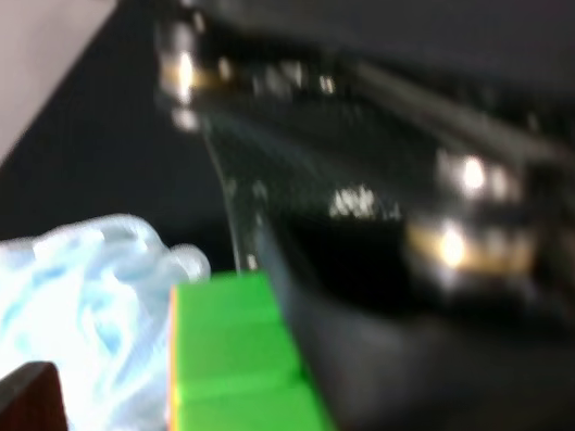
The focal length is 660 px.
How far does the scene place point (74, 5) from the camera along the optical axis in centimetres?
47.7

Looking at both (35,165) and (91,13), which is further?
(91,13)

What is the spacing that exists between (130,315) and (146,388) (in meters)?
0.034

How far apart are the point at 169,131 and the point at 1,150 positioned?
0.128 m

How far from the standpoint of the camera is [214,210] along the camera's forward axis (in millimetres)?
399

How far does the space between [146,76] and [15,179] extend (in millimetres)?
108

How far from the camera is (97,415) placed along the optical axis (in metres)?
0.295

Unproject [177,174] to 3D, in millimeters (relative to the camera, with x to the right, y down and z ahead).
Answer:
(-67, -25, 408)

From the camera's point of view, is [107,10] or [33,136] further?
[107,10]

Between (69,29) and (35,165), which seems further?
(69,29)

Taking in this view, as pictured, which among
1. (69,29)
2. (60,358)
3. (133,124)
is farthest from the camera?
(69,29)

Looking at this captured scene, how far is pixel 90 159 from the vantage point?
0.424 m

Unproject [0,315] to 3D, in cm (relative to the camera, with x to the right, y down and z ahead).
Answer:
(-12.8, 4.5, 29.8)

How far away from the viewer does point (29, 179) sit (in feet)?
1.409

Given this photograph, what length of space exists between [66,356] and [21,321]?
26mm

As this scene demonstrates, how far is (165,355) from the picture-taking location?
0.300 meters

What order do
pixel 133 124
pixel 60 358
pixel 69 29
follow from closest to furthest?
pixel 60 358, pixel 133 124, pixel 69 29

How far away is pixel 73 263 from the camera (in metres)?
0.305

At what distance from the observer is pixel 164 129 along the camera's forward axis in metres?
0.419

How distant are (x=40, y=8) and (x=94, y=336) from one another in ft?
0.881

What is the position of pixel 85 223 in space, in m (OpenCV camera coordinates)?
(-0.124, 0.005, 0.409)

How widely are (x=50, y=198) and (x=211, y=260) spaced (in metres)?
0.115

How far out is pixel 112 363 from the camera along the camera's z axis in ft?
0.956
